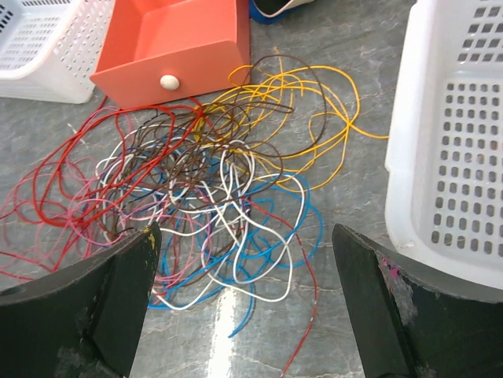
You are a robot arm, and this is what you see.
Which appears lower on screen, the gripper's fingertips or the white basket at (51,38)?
the gripper's fingertips
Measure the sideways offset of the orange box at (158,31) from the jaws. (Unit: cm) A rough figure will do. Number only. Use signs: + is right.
-14
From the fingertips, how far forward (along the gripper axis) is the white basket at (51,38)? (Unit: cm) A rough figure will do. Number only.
28
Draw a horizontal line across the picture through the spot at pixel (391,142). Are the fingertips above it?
no
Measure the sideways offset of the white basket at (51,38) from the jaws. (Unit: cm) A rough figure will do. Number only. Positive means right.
-22
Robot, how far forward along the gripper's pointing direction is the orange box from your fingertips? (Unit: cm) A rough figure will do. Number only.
41
